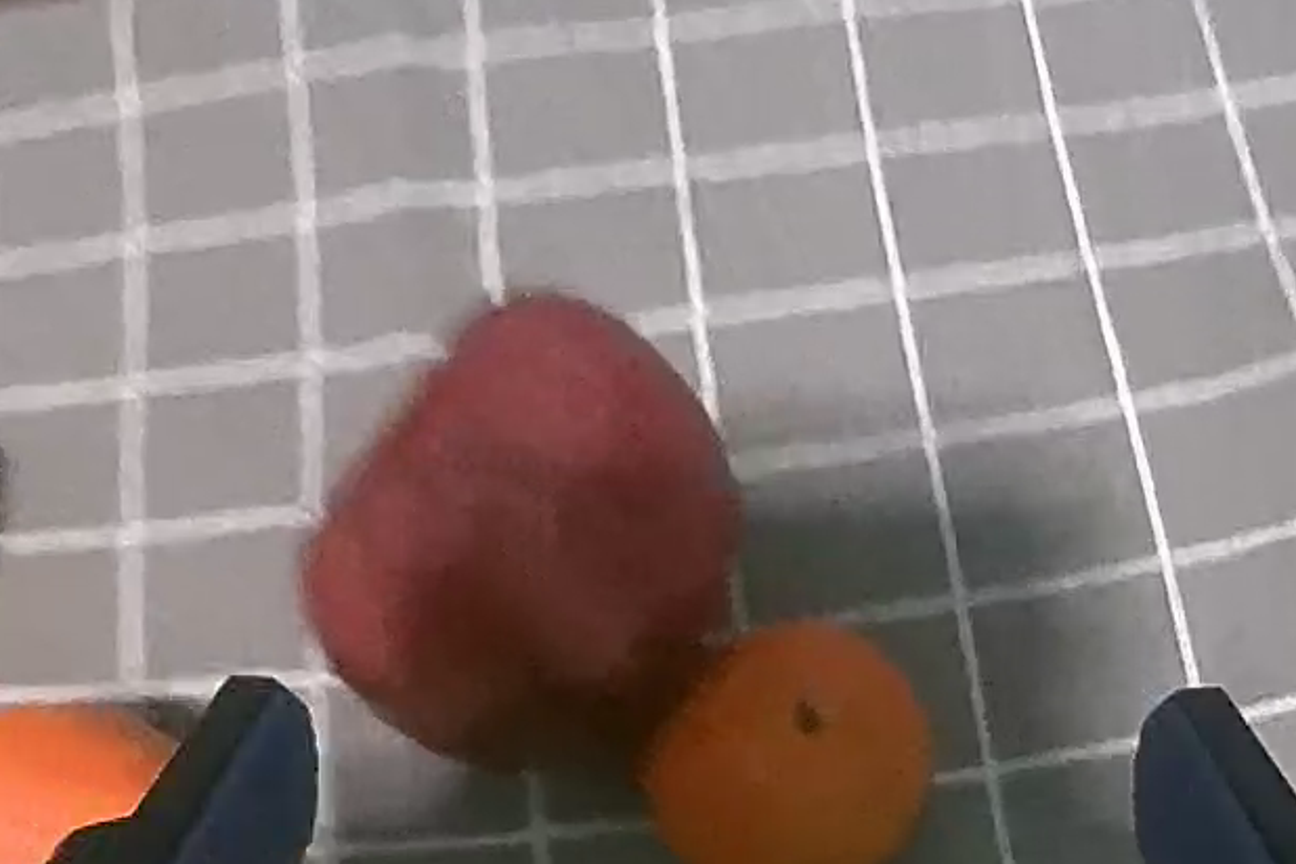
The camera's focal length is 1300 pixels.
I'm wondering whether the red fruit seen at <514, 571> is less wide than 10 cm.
yes

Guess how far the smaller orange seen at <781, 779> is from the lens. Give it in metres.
0.184 m

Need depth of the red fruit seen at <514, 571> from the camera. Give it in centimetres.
17.7 cm

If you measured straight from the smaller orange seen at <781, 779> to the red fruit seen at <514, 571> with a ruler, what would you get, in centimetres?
5.0 cm

